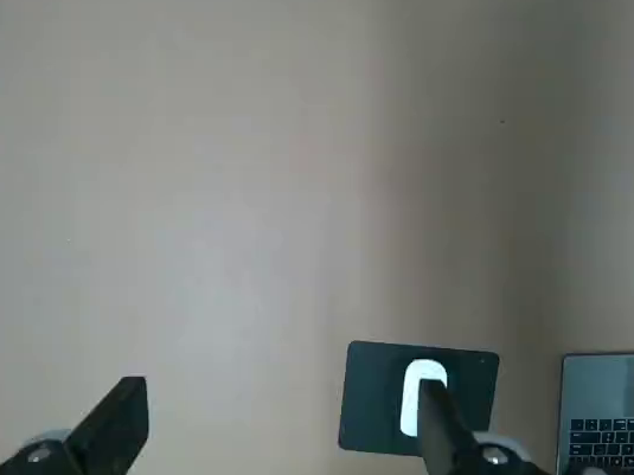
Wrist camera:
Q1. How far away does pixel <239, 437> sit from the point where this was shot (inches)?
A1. 26 in.

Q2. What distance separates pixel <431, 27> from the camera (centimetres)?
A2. Roughly 57 cm from the viewpoint.

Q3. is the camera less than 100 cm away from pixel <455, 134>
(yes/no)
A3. Yes

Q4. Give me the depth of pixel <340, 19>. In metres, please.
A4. Approximately 0.57 m.

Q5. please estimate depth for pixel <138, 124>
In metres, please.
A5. Its depth is about 0.59 m.

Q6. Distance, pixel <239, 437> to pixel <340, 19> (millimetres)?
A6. The distance is about 579 mm.

